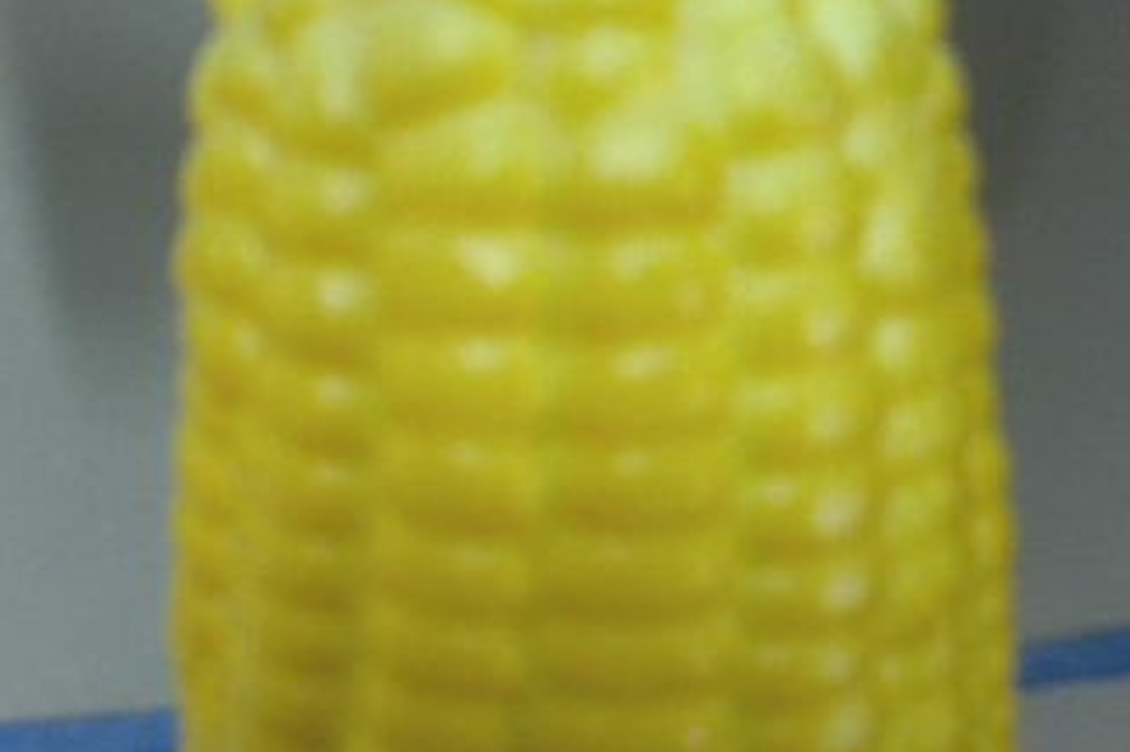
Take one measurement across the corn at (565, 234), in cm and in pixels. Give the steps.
Physical span: about 5.0 cm
Edges: (183, 234), (981, 234)
Span in pixels = 981 - 183 = 798 px
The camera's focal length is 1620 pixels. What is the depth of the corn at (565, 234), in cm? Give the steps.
Depth = focal length * physical span / span in pixels = 1620 * 5.0 / 798 = 10.2 cm
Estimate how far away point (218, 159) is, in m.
0.10
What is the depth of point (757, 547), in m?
0.09
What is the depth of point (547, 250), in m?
0.09
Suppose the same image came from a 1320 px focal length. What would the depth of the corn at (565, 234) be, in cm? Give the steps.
Depth = focal length * physical span / span in pixels = 1320 * 5.0 / 798 = 8.3 cm
